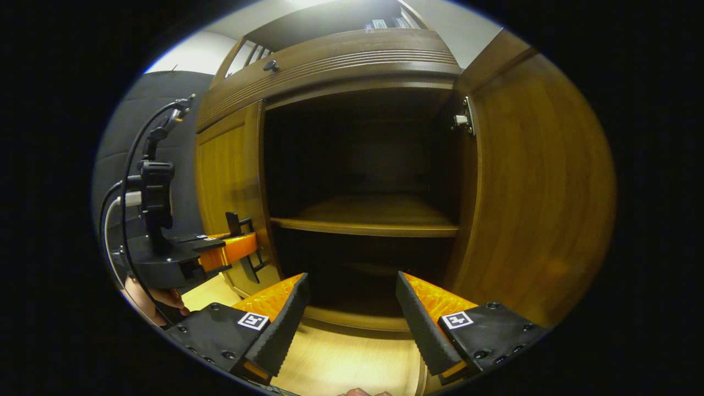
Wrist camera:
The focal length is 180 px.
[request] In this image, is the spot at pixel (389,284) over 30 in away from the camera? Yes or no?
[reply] No
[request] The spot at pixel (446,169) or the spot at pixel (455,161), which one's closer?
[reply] The spot at pixel (455,161)
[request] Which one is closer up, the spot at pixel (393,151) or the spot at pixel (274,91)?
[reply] The spot at pixel (274,91)
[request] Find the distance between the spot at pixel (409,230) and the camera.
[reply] Approximately 8.5 in
